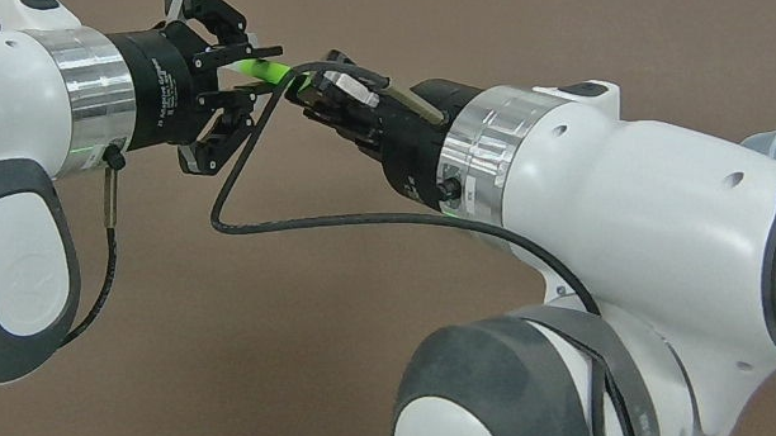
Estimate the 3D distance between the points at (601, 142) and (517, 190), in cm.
4.6
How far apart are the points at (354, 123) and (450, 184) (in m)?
0.115
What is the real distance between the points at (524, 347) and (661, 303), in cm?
6.5
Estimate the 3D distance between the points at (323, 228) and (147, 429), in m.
0.256
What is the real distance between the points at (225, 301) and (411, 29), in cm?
33.2
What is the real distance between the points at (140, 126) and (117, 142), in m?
0.026
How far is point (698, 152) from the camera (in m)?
0.374
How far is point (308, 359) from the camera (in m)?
0.850
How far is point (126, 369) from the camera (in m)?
0.848
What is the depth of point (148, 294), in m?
0.853
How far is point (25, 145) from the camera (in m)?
0.452
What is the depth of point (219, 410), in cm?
84.3
